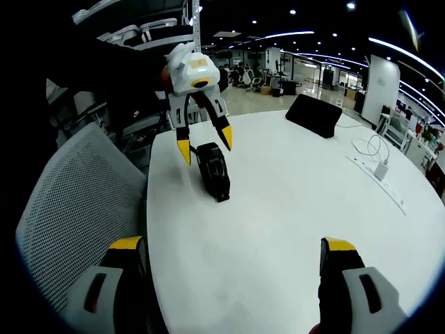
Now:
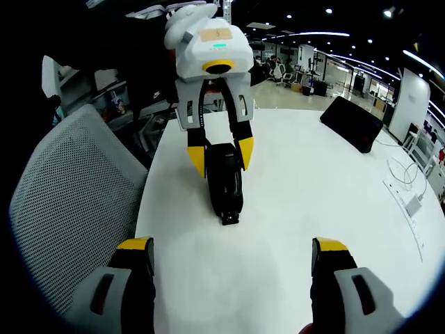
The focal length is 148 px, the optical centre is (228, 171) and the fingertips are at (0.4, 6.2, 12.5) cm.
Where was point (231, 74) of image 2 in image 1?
[207, 87]
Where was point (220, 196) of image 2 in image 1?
[212, 179]
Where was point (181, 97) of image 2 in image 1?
[172, 106]
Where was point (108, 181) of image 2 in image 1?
[115, 187]
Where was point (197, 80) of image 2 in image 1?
[185, 93]
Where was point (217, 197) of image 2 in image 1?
[209, 180]
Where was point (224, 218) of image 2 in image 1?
[218, 196]
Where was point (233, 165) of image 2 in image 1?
[218, 154]
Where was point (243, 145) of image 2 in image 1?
[225, 132]
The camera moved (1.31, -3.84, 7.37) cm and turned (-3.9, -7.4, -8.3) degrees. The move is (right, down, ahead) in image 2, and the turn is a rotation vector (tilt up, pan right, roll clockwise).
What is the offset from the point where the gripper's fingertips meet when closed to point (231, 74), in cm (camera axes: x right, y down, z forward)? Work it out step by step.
In image 1: (207, 87)
Lens distortion: too large to triangulate
Depth by eye ≈ 14.3 cm
Right of the camera ≈ 0.3 cm
Down from the camera ≈ -11.1 cm
From the fingertips = (right, down, depth) - fingertips = (0.3, -11.1, 14.3) - (0.4, 6.2, 12.5) = (-0.1, -17.3, 1.8) cm
Is that point where the fingertips would close? no
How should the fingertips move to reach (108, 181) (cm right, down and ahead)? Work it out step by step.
In image 1: (115, 187)
Lens distortion: too large to triangulate
Depth by eye ≈ 19.5 cm
Right of the camera ≈ -21.1 cm
Down from the camera ≈ 1.8 cm
From the fingertips = (right, down, depth) - fingertips = (-21.1, 1.8, 19.5) - (0.4, 6.2, 12.5) = (-21.5, -4.4, 7.0) cm
Is that point where the fingertips would close? no
